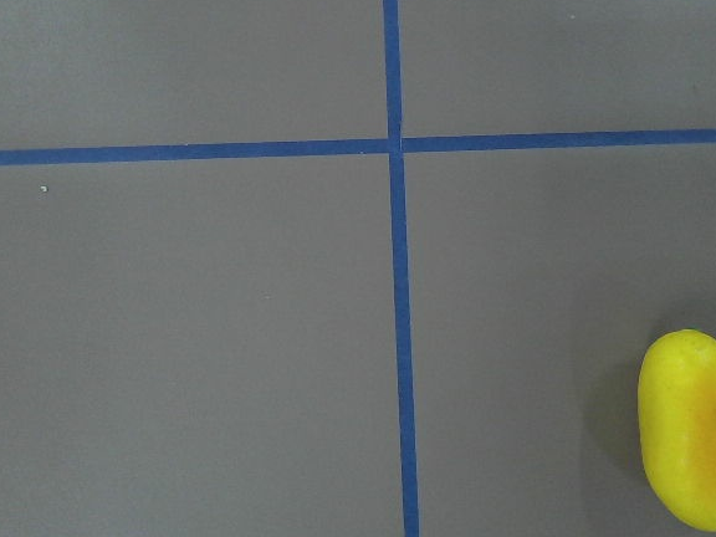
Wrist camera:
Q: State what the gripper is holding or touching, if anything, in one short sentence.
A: No gripper is visible, and nothing is seen being held or touched.
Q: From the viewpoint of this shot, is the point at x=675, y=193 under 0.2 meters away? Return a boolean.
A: false
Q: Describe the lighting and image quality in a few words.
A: Dim, soft lighting; slightly grainy.
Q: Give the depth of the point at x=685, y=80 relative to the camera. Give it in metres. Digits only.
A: 0.38
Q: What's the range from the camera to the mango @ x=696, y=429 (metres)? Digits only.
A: 0.33
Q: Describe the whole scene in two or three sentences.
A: A plain grey surface is divided by two blue lines that cross near the top centre. A smooth, rounded yellow object lies at the lower right, partly cut off by the edge of the photo. A few tiny pale specks are scattered on the surface.
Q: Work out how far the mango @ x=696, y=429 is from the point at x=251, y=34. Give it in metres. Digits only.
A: 0.37
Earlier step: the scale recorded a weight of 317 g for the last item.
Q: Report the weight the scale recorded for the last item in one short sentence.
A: The scale recorded 317 g.
